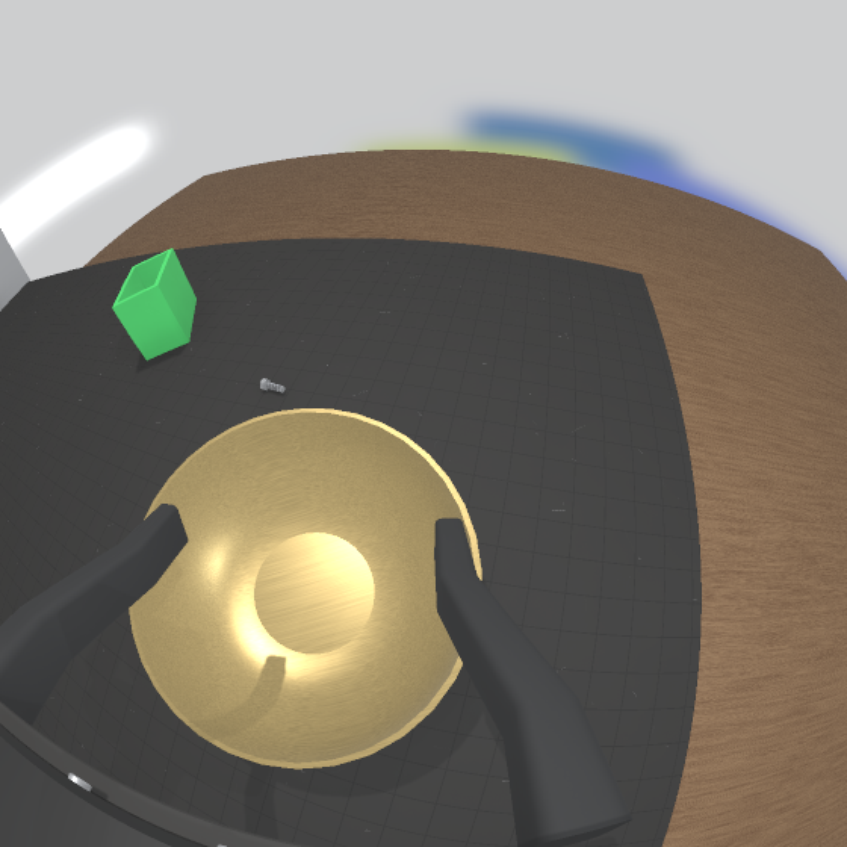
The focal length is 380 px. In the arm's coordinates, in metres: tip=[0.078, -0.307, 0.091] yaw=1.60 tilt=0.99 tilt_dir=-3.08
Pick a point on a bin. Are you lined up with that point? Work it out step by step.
Bin: pixel (156, 306)
Going straight down, the gripper lands at: (352, 589)
Error right in the picture ≈ -0.232 m
Error up in the picture ≈ 0.241 m
Picture right, in the arm's axes = (cos(yaw), sin(yaw)) = (cos(1.60), sin(1.60)) = (-0.029, 1.000)
Picture up, in the arm's axes = (-sin(yaw), cos(yaw)) = (-1.000, -0.029)
Move = error right · picture right + error up · picture up = -0.232 · (-0.029, 1.000) + 0.241 · (-1.000, -0.029) = (-0.234, -0.239) m
Target = tip + move = (0.078, -0.307) + (-0.234, -0.239) = (-0.156, -0.546) m
Distance to move = √((-0.234)² + (-0.239)²) = 0.334 m
Lined up (within 0.02 m)? 0.334 ≥ 0.02, so no
